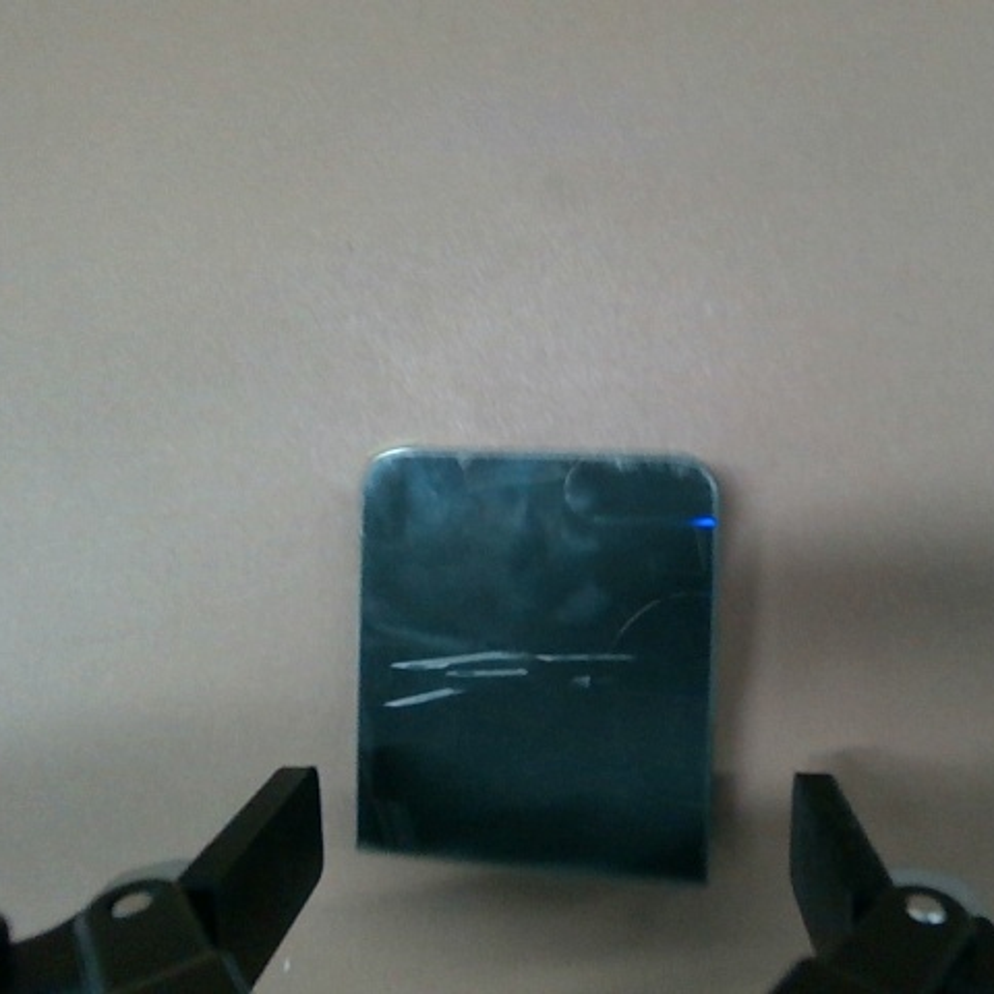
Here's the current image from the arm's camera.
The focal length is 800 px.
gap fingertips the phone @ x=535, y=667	26 millimeters
